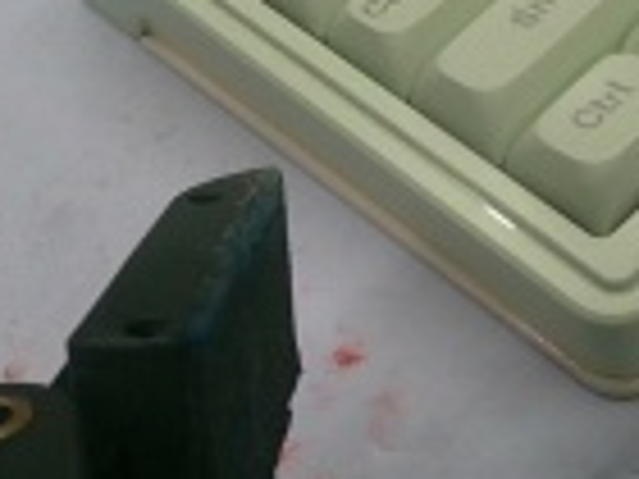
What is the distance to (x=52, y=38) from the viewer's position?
8.58 inches

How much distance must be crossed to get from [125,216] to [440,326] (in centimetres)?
6.5

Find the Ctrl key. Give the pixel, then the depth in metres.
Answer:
(604,116), 0.125 metres

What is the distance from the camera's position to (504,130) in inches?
5.23

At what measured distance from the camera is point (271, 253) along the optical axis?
10.3 cm

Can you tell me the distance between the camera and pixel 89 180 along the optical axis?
0.630ft

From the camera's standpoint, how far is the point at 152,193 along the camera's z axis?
7.27 inches

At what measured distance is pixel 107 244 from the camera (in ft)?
0.596

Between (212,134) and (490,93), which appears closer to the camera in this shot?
(490,93)

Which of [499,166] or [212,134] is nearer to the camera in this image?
[499,166]

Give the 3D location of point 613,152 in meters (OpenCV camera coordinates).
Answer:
(0.037, -0.011, 0.122)

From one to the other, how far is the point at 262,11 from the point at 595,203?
0.211 ft

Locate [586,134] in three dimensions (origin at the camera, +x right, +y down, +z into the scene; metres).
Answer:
(0.034, -0.013, 0.124)

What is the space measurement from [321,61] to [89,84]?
72 mm

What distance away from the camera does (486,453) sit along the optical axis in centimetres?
13.6

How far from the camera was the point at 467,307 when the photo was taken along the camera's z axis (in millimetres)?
150

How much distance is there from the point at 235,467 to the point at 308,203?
0.089 metres
